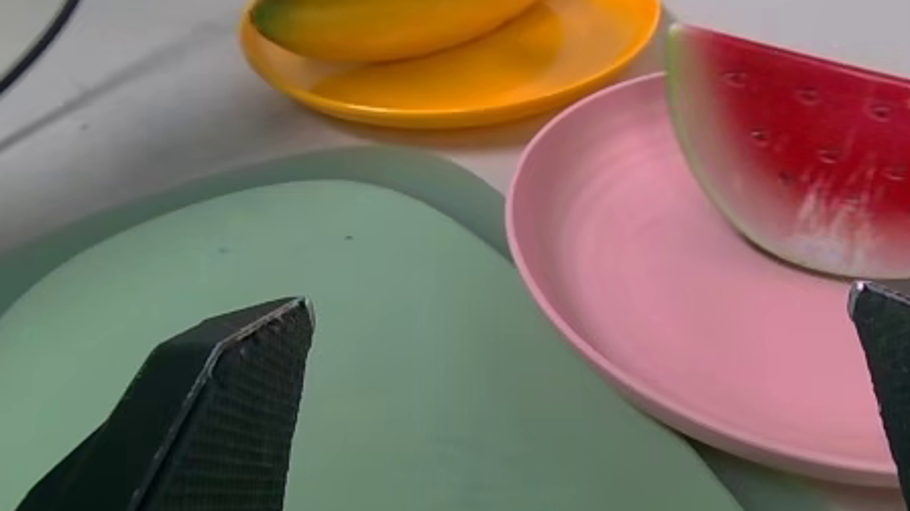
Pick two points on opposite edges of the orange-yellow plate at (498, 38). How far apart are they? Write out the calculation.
Real size ≈ 17.8 cm
Edge pixels: (280, 91), (658, 1)
Size in the image = √((658 − 280)² + (91 − 1)²) = 389 px
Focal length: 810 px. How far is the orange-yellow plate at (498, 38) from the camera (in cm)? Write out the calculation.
Depth = focal length × real size ÷ size in the image = 810 × 17.8 ÷ 389 = 37.1 cm
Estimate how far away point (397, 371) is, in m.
0.23
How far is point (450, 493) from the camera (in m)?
0.20
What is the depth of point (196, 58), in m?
0.38
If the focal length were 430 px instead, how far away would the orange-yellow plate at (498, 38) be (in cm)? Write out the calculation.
Depth = focal length × real size ÷ size in the image = 430 × 17.8 ÷ 389 = 19.7 cm
